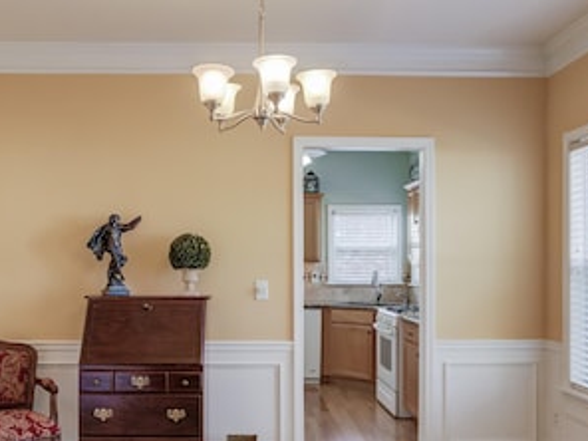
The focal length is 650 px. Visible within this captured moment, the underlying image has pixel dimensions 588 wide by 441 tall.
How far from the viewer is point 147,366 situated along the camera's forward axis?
3656 millimetres

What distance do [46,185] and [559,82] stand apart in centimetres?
332

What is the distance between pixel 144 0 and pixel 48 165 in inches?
51.6

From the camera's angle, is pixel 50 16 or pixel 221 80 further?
pixel 50 16

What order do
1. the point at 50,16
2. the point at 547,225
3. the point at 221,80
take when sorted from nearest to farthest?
the point at 221,80 → the point at 50,16 → the point at 547,225

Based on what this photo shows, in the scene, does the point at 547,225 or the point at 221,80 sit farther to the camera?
the point at 547,225

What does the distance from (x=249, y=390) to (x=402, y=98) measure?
7.05ft

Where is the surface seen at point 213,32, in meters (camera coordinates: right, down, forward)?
(-0.49, -1.12, 3.97)

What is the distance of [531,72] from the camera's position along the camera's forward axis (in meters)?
4.39

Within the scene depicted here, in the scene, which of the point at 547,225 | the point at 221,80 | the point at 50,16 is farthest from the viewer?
the point at 547,225

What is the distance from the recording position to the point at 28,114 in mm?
4155

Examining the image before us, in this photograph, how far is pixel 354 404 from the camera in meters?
6.07

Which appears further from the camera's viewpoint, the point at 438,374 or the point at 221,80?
the point at 438,374

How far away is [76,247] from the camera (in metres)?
4.12

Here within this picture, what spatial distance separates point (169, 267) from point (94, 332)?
2.12ft

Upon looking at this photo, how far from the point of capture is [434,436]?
13.8 feet

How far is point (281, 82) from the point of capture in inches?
90.9

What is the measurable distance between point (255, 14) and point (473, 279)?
216 cm

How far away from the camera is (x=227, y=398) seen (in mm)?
4153

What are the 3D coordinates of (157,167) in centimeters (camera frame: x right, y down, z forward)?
(-88, -33, 419)

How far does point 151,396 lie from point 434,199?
2.18m

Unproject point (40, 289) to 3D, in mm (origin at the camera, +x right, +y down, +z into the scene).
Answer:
(-1628, 443, 4093)

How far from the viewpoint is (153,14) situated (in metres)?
3.66
